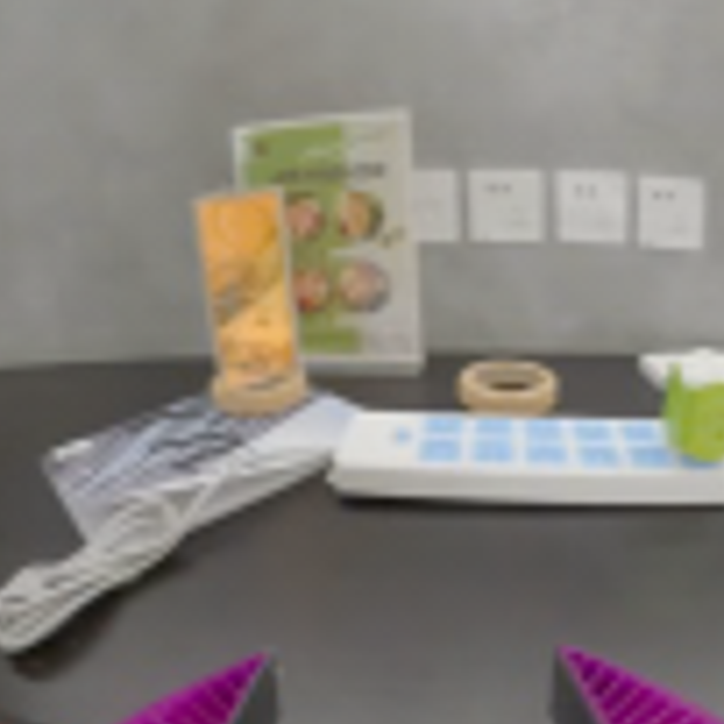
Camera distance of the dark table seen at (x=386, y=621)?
358 mm
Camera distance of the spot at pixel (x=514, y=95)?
670 mm
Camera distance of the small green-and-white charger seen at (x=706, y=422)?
403 mm
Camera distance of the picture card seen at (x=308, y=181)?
699 mm
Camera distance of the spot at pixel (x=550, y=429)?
507 mm
